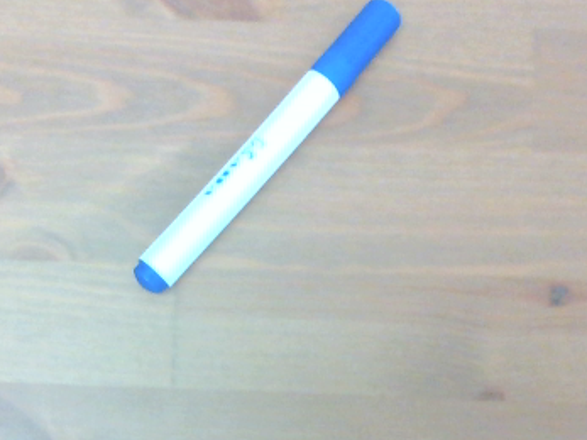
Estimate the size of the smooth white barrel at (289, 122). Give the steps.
True size ≈ 14.2 cm
Endpoints: (143, 287), (393, 7)
Size in pixels = sqrt((393 - 143)^2 + (287 - 7)^2) = 375 px
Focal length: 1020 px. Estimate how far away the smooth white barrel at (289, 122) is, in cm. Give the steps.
Depth = focal length * true size / size in pixels = 1020 * 14.2 / 375 = 38.6 cm
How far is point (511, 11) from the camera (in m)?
0.40
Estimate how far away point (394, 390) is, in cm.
38.9
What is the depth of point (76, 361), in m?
0.39
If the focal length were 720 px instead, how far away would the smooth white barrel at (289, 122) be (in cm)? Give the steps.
Depth = focal length * true size / size in pixels = 720 * 14.2 / 375 = 27.3 cm
